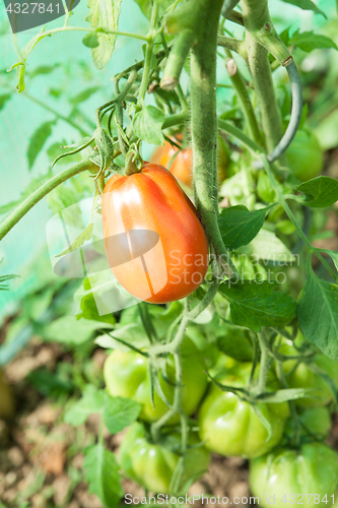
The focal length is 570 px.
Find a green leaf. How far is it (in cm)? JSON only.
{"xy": [258, 304], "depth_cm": 35.4}
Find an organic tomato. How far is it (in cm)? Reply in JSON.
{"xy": [153, 236], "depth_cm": 29.6}
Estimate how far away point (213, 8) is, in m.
0.266
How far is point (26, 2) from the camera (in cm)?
38.1
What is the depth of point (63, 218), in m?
0.369
